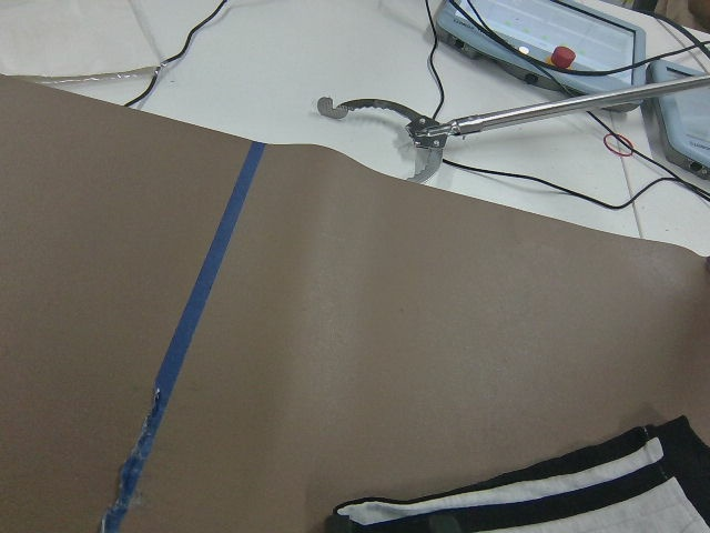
<question>From the camera, how far is pixel (30, 388)?</question>
<answer>0.253 metres.</answer>
<question>Find the distance between pixel (428, 128) and pixel (142, 37).</question>
<answer>0.341 metres.</answer>
<question>Please tell me the depth of pixel (174, 472) as seen from the camera.</question>
<answer>0.244 metres.</answer>
<question>Tell me how far it is between pixel (30, 388) and pixel (376, 368).</question>
<answer>0.178 metres.</answer>
